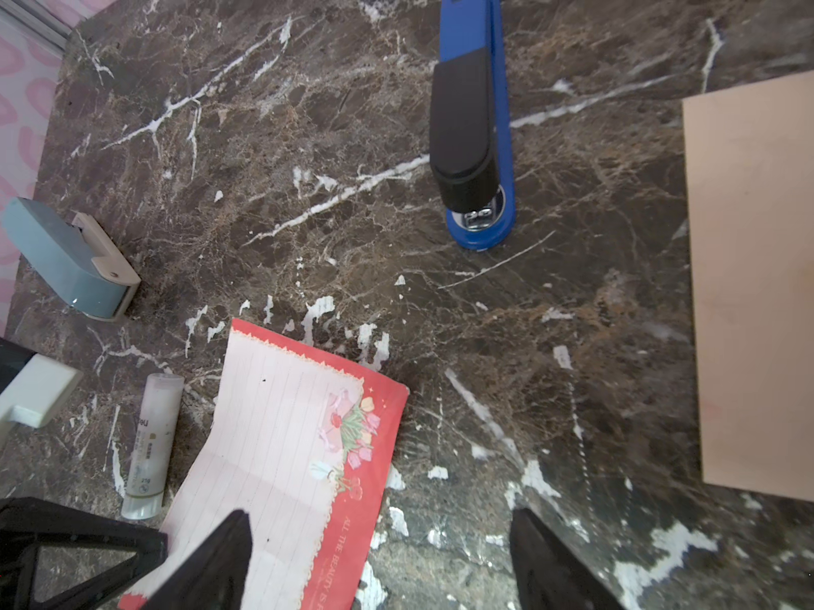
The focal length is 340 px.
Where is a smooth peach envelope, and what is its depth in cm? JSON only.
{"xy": [781, 290], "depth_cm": 13.7}
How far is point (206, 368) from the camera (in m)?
0.271
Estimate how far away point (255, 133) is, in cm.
28.7
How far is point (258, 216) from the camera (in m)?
0.271
